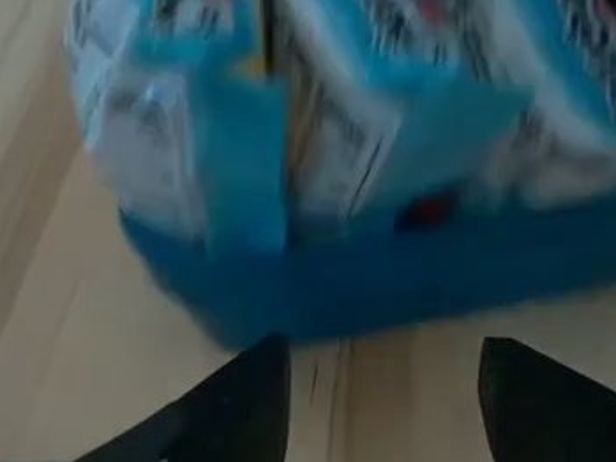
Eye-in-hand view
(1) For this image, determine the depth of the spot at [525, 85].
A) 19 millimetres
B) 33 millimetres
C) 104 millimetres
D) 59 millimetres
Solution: C
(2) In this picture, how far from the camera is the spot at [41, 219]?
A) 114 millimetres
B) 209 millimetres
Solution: B
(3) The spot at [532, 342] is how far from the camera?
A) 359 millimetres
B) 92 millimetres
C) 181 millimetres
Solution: C
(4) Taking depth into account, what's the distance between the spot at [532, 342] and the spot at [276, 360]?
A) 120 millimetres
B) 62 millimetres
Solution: A
